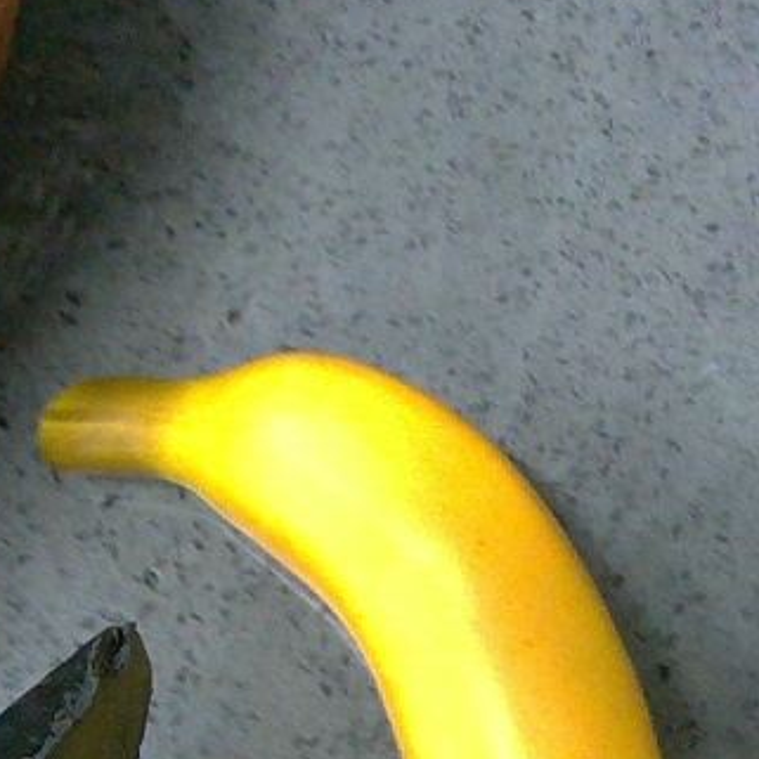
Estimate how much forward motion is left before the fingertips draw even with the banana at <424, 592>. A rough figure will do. That'd be 3 centimetres.
